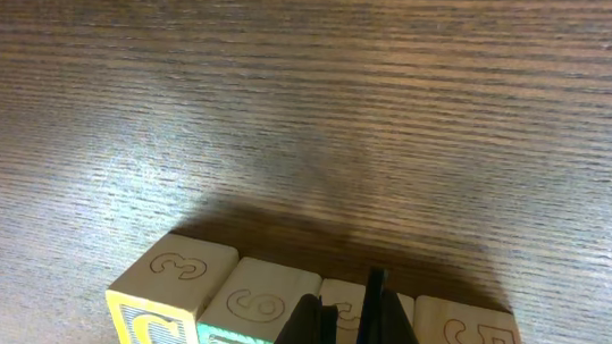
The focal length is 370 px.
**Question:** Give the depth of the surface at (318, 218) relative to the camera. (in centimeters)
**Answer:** About 11.4 cm

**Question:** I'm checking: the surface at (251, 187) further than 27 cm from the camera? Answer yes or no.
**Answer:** No

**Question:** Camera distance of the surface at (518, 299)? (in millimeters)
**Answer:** About 106 mm

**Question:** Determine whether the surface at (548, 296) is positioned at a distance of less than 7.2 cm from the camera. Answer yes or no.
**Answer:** No

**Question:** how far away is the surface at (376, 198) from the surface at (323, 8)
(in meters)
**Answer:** About 0.052 m

